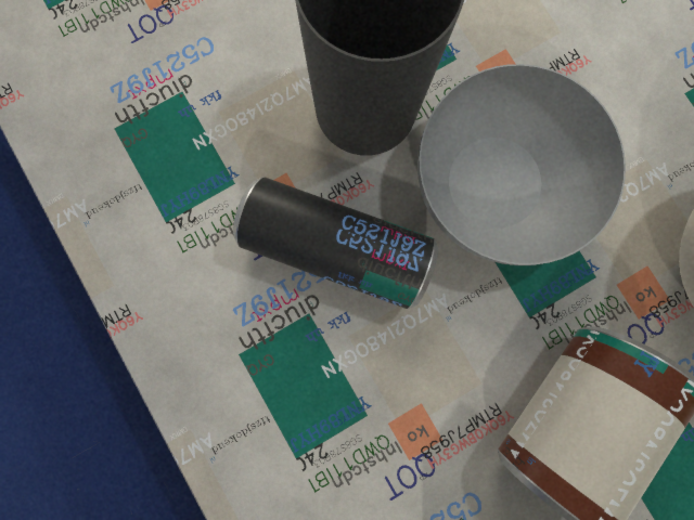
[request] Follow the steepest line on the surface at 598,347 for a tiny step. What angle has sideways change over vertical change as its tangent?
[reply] 23°
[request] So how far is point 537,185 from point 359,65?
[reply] 18.7 cm
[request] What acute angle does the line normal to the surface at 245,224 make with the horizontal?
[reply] 63°
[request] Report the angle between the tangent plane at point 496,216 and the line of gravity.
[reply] 90°
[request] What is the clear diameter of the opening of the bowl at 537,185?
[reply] 13.4 cm
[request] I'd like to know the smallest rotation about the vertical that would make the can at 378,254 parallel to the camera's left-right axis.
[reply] 20°
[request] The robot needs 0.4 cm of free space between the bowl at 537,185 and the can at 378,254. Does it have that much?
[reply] yep
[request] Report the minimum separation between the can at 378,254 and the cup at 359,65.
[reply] 4.8 cm
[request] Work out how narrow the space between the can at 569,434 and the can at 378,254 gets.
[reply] 10.0 cm
